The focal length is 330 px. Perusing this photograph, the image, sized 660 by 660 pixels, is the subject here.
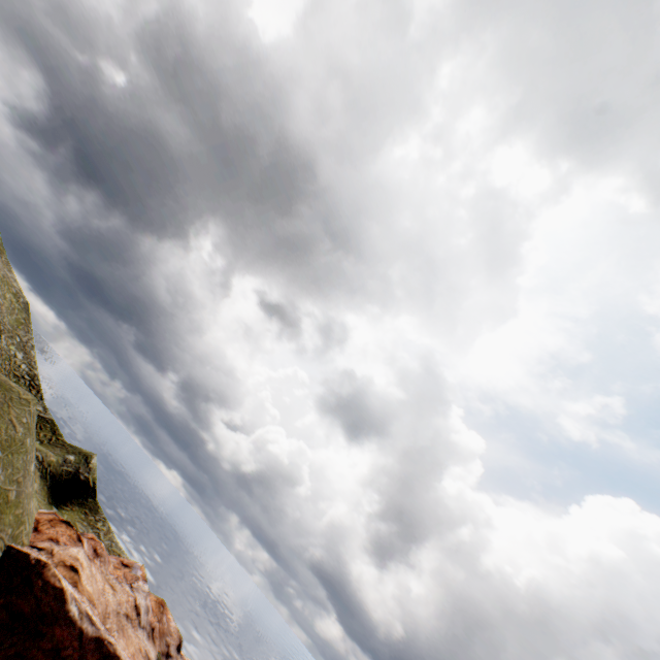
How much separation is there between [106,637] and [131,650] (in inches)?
332

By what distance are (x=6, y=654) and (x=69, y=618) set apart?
263 centimetres

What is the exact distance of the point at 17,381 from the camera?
42.4 meters

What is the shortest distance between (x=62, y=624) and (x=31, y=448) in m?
11.2

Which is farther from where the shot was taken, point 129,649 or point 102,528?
point 102,528

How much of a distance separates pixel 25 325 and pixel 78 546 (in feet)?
131

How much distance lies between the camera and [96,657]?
18.8 m

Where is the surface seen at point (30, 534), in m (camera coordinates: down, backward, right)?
(13.96, -22.50, -20.43)

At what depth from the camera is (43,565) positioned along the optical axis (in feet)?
65.0

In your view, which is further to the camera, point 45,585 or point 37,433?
point 37,433

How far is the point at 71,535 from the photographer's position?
25.0m

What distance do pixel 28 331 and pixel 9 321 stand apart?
3.90 m

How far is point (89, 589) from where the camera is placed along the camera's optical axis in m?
22.6

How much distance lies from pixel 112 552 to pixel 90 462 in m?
11.0

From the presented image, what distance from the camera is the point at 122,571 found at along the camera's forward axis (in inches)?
1150

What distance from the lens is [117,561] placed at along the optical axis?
31578 mm

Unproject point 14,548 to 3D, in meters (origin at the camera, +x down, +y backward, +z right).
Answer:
(13.07, -19.78, -18.88)

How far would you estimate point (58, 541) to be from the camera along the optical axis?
2344 cm

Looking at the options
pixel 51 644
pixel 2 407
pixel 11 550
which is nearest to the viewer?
pixel 51 644

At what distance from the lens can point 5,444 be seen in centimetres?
2080

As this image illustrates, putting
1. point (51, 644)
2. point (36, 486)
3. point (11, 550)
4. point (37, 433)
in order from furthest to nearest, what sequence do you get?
point (37, 433), point (36, 486), point (11, 550), point (51, 644)

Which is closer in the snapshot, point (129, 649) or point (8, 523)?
point (8, 523)

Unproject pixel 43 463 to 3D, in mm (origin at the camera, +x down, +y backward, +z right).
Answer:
(13709, -33875, -29376)
